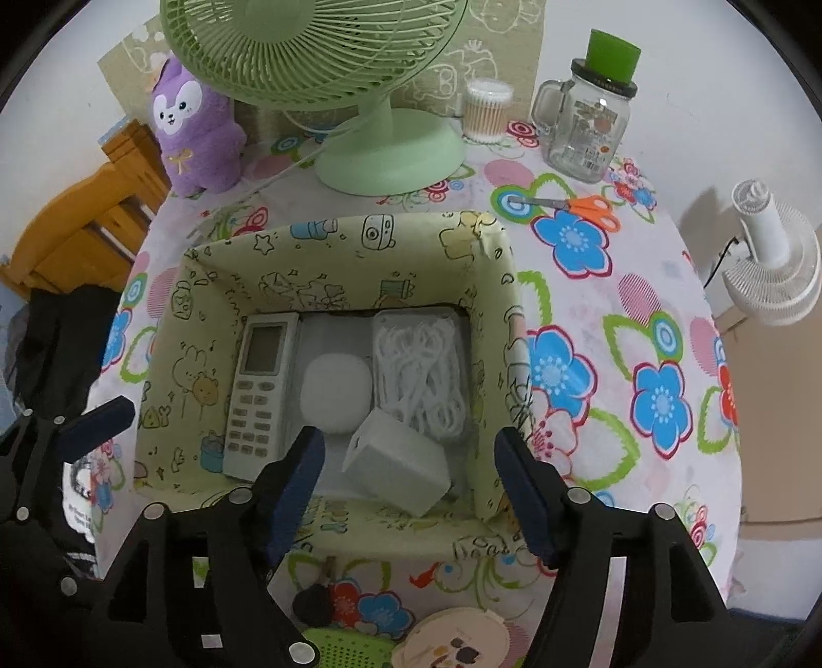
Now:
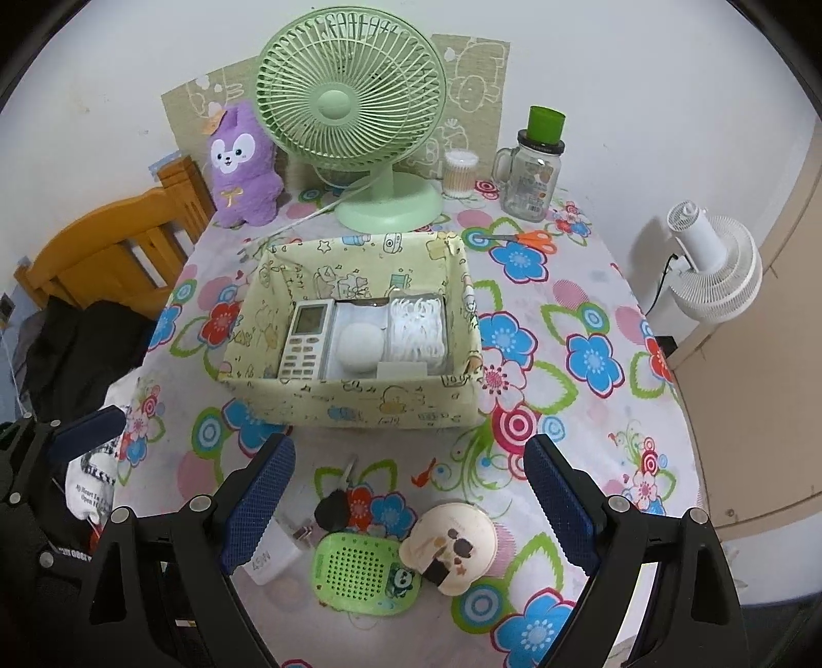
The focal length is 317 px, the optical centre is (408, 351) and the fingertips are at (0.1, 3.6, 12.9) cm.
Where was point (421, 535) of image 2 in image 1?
[418, 645]
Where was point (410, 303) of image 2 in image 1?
[409, 331]
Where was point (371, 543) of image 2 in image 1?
[360, 644]
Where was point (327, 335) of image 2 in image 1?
[287, 375]
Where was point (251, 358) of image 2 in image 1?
[175, 439]
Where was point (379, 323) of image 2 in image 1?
[364, 352]
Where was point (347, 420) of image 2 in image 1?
[318, 523]
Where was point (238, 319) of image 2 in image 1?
[145, 387]
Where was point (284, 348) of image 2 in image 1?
[231, 396]
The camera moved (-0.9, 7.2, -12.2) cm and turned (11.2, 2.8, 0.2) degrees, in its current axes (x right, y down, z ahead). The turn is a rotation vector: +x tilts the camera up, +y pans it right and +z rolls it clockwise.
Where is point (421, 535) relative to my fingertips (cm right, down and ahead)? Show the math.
Match in image 1: (418, 645)
Lens distortion: too large to triangulate
Depth ~ 22.4 cm
Right of the camera ~ 1.0 cm
Down from the camera ~ 14.7 cm
Offset = (right, down, depth) - fingertips = (1.0, 14.7, 22.4) - (0.1, 3.6, 12.9) = (0.9, 11.1, 9.5) cm
If I closed now, would that point be between the fingertips? no
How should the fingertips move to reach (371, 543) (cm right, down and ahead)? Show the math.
Match in image 1: (360, 644)
Lens distortion: too large to triangulate
Depth ~ 22.6 cm
Right of the camera ~ -3.1 cm
Down from the camera ~ 15.9 cm
Offset = (right, down, depth) - fingertips = (-3.1, 15.9, 22.6) - (0.1, 3.6, 12.9) = (-3.2, 12.3, 9.7) cm
If I closed now, would that point be between the fingertips? no
